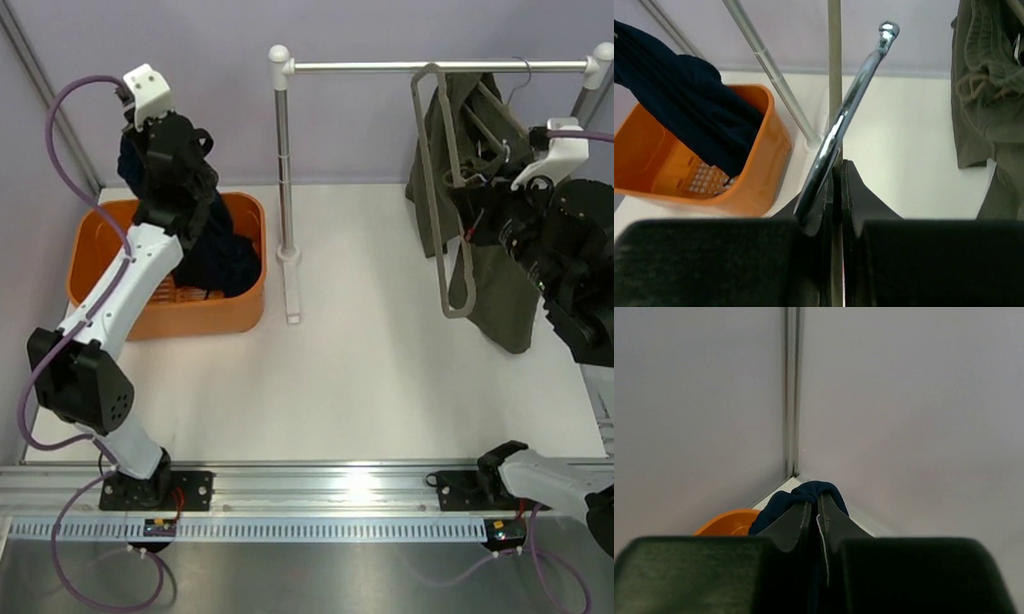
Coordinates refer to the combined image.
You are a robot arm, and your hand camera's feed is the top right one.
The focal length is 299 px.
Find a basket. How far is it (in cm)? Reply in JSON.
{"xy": [755, 185], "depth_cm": 57.3}
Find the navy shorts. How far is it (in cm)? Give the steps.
Location: (678, 109)
Opposite edges: (649, 112), (697, 58)
Apparent span = sqrt((697 - 649)**2 + (112 - 58)**2) = 72 px
Physical span ~ 12.5 cm
Depth = focal length * physical span / apparent span = 299 * 12.5 / 72 = 51.9 cm
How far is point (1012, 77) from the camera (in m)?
0.261
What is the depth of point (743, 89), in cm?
66.7
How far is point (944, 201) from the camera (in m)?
0.577
